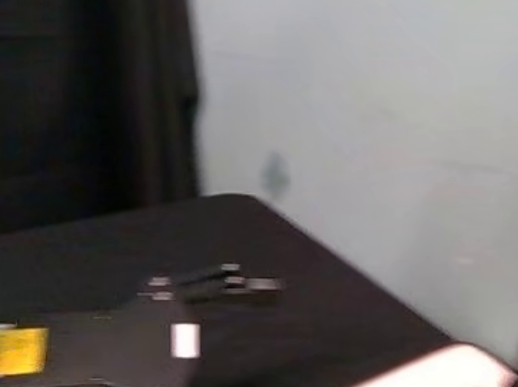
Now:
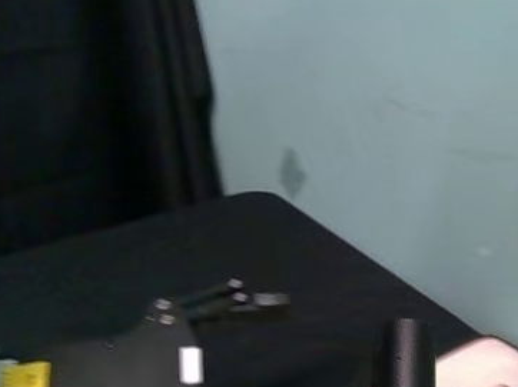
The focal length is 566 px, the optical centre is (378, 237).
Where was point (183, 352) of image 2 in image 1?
[177, 328]
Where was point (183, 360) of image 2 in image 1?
[177, 336]
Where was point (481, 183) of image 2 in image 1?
[467, 192]
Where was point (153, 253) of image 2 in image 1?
[133, 246]
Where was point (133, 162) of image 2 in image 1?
[114, 156]
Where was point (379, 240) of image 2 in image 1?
[361, 245]
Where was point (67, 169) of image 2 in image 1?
[47, 158]
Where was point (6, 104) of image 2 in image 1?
out of view
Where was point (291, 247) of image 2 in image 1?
[272, 248]
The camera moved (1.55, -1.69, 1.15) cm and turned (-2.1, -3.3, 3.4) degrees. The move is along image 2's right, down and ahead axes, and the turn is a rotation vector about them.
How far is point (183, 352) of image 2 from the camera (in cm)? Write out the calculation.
Same point in image 1: (177, 328)
Lens distortion: small
With the camera's turn undone = (177, 328) rotated by (2.1, 3.3, -3.4) degrees = (219, 316)
Parallax in x = 219 − 183 = 36 px
Pixels from centre = 219 − 378 = -159 px
Depth = (focal length × move right − pixels from centre × move ahead) / parallax = (566 × 1.55 − (-159) × 1.15) / 36 = (877.3 − (-182.85)) / 36 = 1060.15 / 36 = 29.4 cm
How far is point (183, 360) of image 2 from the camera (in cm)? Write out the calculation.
Same point in image 1: (177, 336)
Lens distortion: small
With the camera's turn undone = (177, 336) rotated by (2.1, 3.3, -3.4) degrees = (219, 324)
Parallax in x = 219 − 183 = 36 px
Pixels from centre = 219 − 378 = -159 px
Depth = (focal length × move right − pixels from centre × move ahead) / parallax = (566 × 1.55 − (-159) × 1.15) / 36 = (877.3 − (-182.85)) / 36 = 1060.15 / 36 = 29.4 cm
